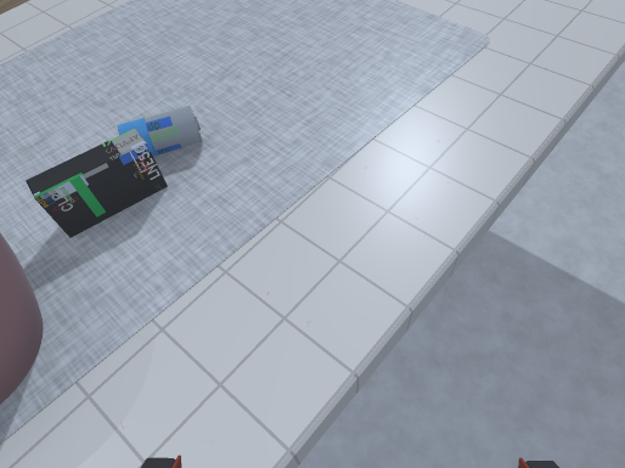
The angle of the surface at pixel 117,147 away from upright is 89 deg.
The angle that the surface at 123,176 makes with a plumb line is 0 deg.
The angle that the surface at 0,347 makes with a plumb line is 13 deg.
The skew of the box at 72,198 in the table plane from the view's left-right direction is 36 deg.
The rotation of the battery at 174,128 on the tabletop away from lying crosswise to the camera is 20 deg.
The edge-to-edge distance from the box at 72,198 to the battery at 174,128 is 0.3 inches.
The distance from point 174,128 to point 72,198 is 3.1 inches.
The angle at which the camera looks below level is 53 deg.
